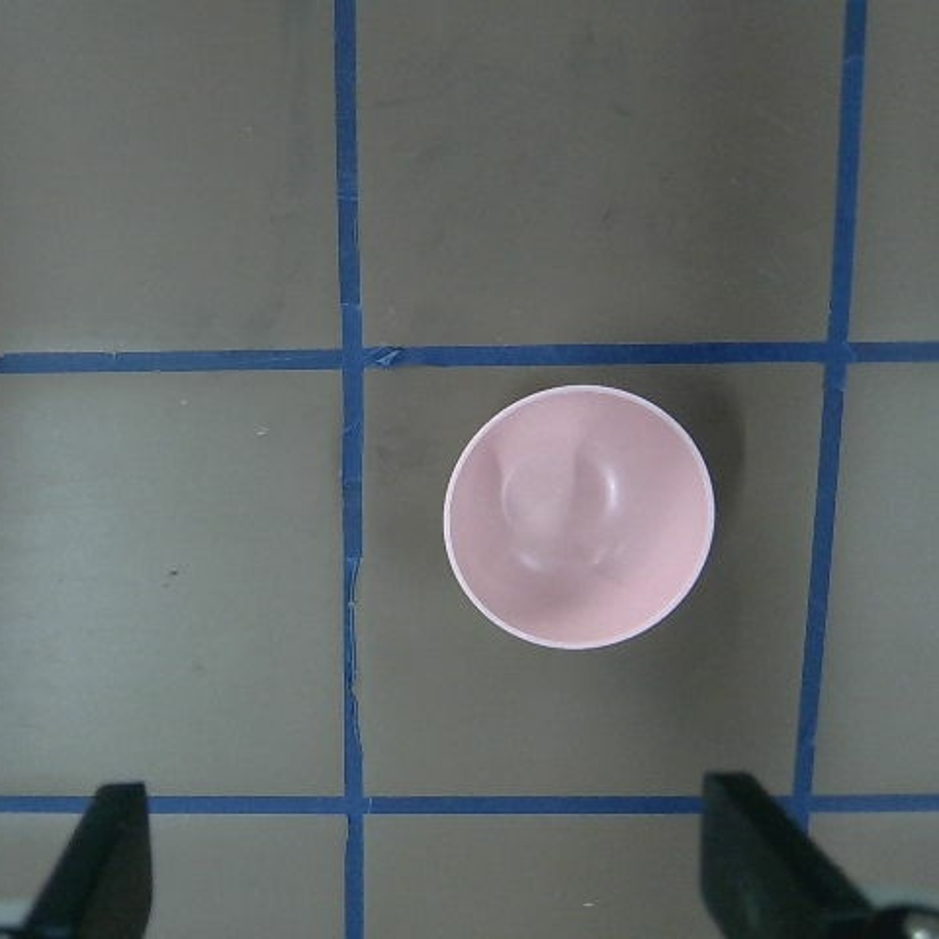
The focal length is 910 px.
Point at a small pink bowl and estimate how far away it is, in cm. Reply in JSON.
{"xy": [580, 490], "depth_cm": 44.8}
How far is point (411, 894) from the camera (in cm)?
49.0
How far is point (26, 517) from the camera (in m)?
0.460
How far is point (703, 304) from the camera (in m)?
0.435
